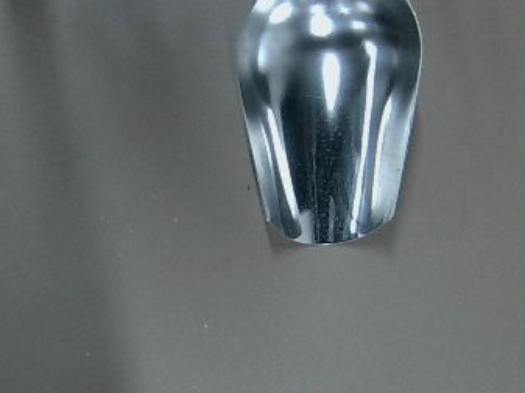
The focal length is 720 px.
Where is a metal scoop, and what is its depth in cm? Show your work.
Location: (331, 47)
Endpoints: (239, 67), (419, 67)
Size in the image = 419 - 239 = 180 px
True size ≈ 9.5 cm
Depth = focal length · true size / size in the image = 720 · 9.5 / 180 = 38.0 cm
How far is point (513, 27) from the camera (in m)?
0.410
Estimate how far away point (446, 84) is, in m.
0.411
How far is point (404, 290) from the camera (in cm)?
40.9
